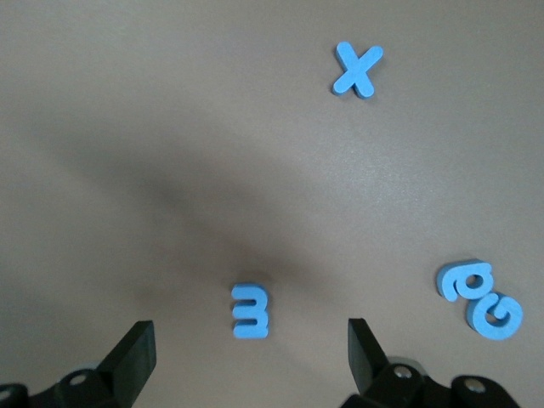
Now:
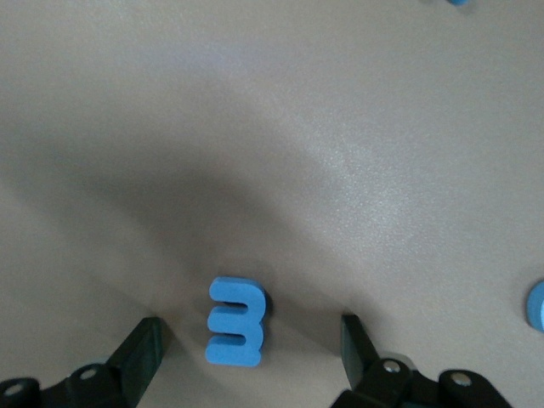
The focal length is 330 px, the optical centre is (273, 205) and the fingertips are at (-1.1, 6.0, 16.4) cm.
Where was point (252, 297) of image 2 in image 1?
[258, 295]
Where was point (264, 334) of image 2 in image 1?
[269, 317]
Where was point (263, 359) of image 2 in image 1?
[270, 333]
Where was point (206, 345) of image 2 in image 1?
[233, 327]
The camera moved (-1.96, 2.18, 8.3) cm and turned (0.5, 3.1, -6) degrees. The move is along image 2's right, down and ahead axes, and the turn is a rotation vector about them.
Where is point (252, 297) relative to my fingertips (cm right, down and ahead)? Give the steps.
Same point in image 1: (258, 295)
Lens distortion: small
With the camera's turn undone = (258, 295) rotated by (-0.5, -3.1, 6) degrees = (230, 296)
Shift in x = 230 - 252 = -22 px
Pixels from centre = 230 - 273 = -43 px
Depth = (focal length × move right - pixels from centre × move ahead) / shift = (330 × (-1.96) - (-43) × 8.3) / (-22) = (-646.8 - (-356.9)) / (-22) = -289.9 / (-22) = 13.2 cm
Right of the camera = (x - centre x) × depth / focal length = (252 - 273) × 13.2 / 330 = -0.8 cm
Down from the camera = (y - centre y) × depth / focal length = (297 - 205) × 13.2 / 330 = 3.7 cm
From the fingertips = (right, down, depth) - fingertips = (-0.8, 3.7, 13.2) - (-1.1, 6.0, 16.4) = (0.3, -2.3, -3.2) cm
Between the fingers? no
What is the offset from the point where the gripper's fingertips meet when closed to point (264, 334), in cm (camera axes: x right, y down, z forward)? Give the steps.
Same point in image 1: (269, 317)
Lens distortion: small
With the camera's turn undone = (269, 317) rotated by (-0.5, -3.1, 6) degrees = (239, 319)
Shift in x = 239 - 264 = -25 px
Pixels from centre = 239 - 273 = -34 px
Depth = (focal length × move right - pixels from centre × move ahead) / shift = (330 × (-1.96) - (-34) × 8.3) / (-25) = (-646.8 - (-282.2)) / (-25) = -364.6 / (-25) = 14.6 cm
Right of the camera = (x - centre x) × depth / focal length = (264 - 273) × 14.6 / 330 = -0.4 cm
Down from the camera = (y - centre y) × depth / focal length = (334 - 205) × 14.6 / 330 = 5.7 cm
From the fingertips = (right, down, depth) - fingertips = (-0.4, 5.7, 14.6) - (-1.1, 6.0, 16.4) = (0.7, -0.3, -1.8) cm
Between the fingers? yes
